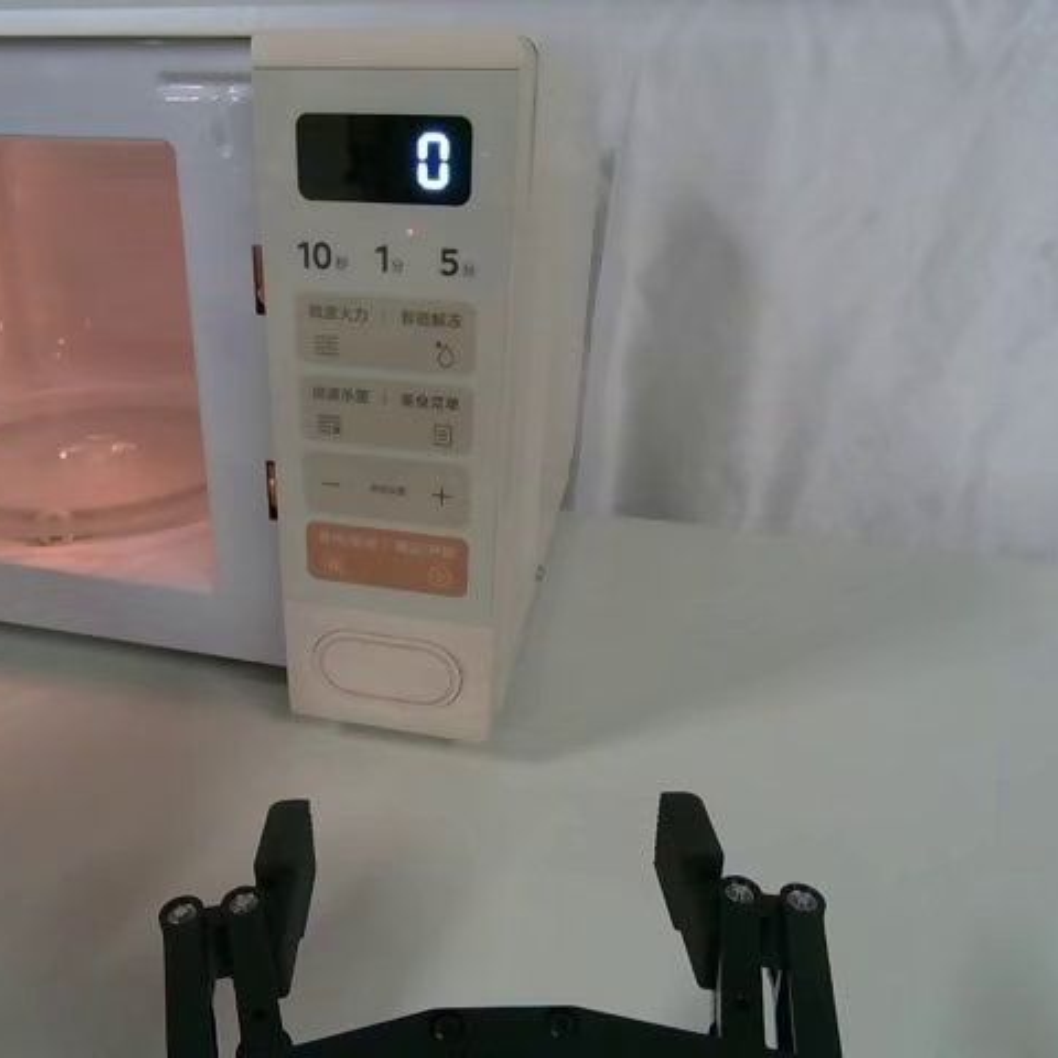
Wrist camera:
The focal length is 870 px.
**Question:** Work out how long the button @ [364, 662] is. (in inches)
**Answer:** 2.2 in

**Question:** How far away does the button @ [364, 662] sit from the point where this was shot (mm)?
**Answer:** 326 mm

